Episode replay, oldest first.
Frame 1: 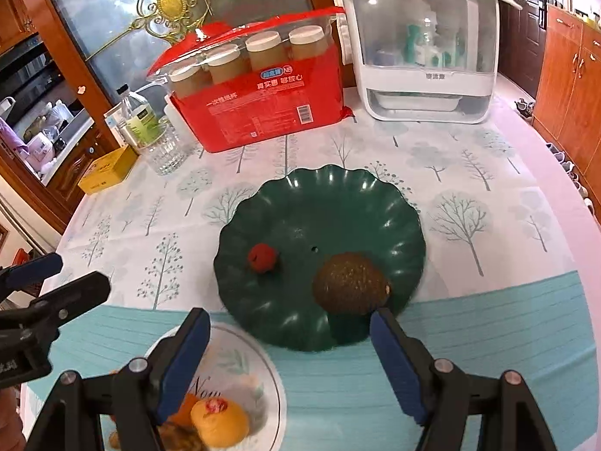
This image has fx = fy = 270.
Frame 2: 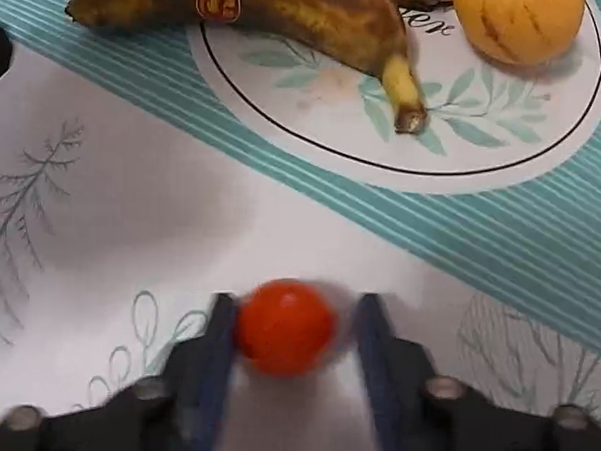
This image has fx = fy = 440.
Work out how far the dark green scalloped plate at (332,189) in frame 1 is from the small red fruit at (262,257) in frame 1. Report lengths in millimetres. ~132 mm
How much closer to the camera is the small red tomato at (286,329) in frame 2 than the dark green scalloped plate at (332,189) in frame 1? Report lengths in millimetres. 240 mm
